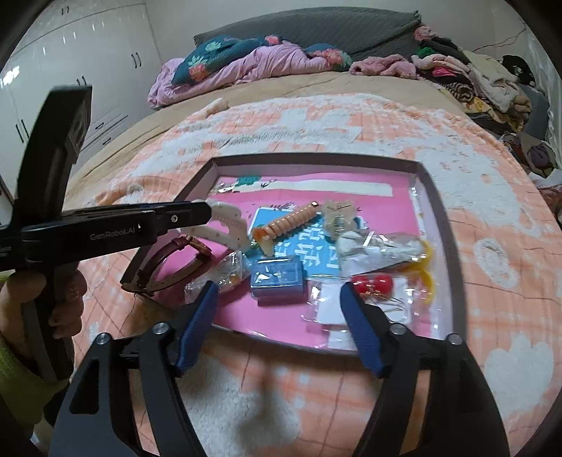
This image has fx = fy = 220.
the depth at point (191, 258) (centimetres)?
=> 22.5 centimetres.
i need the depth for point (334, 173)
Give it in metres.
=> 0.272 metres.
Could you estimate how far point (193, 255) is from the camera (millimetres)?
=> 229 millimetres.
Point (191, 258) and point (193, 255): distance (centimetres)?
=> 0.5 centimetres.
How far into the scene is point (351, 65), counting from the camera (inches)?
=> 40.4 inches.
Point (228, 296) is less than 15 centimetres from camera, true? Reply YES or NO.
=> NO.
